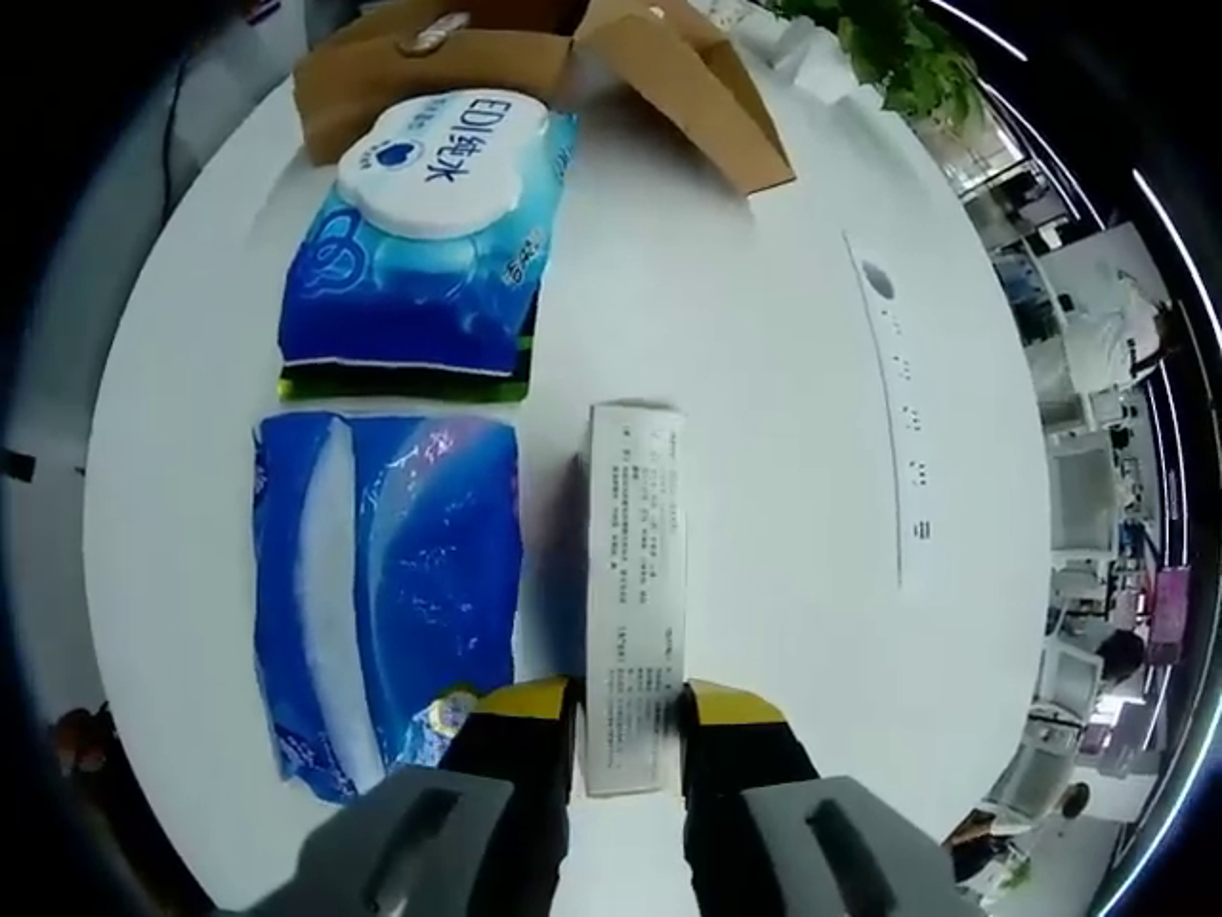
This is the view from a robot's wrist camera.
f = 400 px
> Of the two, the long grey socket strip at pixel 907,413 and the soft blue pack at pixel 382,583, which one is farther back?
The long grey socket strip.
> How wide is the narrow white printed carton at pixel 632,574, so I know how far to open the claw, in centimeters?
2.5 cm.
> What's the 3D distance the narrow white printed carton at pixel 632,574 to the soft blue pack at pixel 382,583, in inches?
2.6 in.
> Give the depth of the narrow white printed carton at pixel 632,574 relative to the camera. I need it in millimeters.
100 mm.
